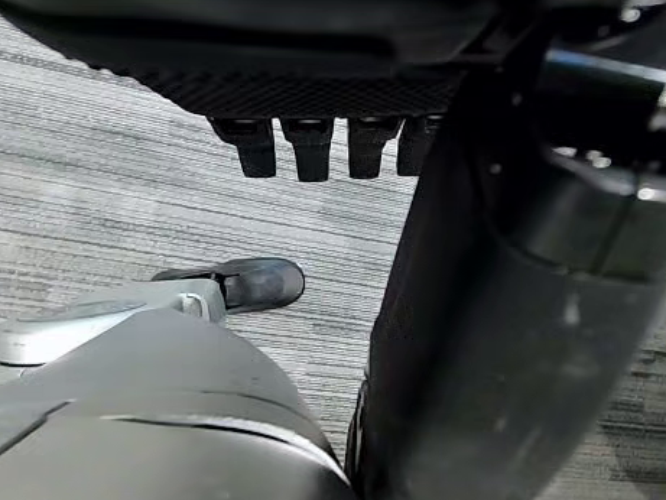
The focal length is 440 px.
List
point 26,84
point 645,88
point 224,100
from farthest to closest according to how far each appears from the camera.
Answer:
1. point 26,84
2. point 224,100
3. point 645,88

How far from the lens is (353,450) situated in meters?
0.10

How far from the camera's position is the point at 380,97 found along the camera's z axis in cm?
7.6

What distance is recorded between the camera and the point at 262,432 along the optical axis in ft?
0.32

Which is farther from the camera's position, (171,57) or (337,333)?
(337,333)

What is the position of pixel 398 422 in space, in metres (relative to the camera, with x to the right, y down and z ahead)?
(0.010, 0.027, 0.069)

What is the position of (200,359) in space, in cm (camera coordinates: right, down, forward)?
(-4.3, 3.6, 14.5)

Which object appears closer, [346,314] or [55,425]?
[55,425]

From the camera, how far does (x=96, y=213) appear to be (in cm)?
53.3

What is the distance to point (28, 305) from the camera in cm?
52.7

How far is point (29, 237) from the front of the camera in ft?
1.72

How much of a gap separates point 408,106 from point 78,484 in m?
0.09

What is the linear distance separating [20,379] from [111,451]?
2.55 inches

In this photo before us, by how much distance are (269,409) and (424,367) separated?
6.1 cm

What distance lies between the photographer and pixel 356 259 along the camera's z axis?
587mm

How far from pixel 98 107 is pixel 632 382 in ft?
2.77

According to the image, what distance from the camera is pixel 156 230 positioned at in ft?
1.79

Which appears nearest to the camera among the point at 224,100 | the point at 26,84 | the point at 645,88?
the point at 645,88

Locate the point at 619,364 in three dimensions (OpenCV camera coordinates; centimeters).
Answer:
(3.3, 1.3, 4.9)

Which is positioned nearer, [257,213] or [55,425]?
[55,425]

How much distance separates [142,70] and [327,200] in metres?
0.51

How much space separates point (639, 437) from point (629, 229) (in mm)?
833

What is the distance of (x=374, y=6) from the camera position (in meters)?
0.05
